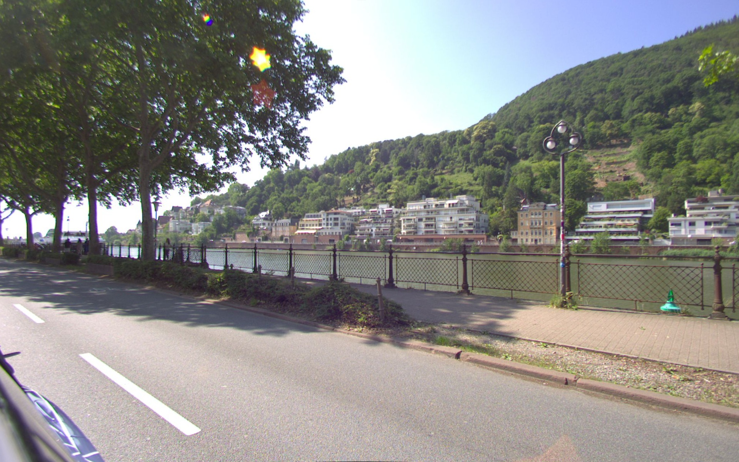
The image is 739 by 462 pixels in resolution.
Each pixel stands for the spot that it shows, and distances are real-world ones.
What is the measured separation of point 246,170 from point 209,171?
20.6ft

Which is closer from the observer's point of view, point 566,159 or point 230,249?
point 566,159

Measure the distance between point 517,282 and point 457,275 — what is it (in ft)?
5.37

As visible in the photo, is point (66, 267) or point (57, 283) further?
point (66, 267)

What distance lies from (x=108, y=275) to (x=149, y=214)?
12.5 feet

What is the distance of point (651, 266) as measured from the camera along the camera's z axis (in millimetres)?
7514

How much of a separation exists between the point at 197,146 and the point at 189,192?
18.4 feet

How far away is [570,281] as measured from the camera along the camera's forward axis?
8378mm

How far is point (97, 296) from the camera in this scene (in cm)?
1072

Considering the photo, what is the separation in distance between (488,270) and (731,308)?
14.5ft

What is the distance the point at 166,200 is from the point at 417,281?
37780mm

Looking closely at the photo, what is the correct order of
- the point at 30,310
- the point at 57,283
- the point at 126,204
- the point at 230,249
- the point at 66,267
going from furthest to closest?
the point at 126,204
the point at 66,267
the point at 230,249
the point at 57,283
the point at 30,310

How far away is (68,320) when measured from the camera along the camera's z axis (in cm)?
721

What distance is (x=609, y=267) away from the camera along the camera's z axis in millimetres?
7985

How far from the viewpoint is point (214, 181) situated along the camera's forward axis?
2971 centimetres

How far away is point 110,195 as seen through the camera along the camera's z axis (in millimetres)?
49318

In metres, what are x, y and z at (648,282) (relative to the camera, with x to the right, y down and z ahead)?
(5.62, 1.00, 7.58)

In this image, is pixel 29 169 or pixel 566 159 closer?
pixel 566 159

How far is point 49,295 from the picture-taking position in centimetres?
1077

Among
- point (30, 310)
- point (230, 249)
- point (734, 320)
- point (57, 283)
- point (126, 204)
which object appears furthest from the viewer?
point (126, 204)

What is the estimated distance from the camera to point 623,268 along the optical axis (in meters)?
7.87

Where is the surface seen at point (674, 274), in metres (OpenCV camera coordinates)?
(5.87, 0.82, 7.26)

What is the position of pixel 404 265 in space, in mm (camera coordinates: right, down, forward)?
(1208, 1044, 11492)
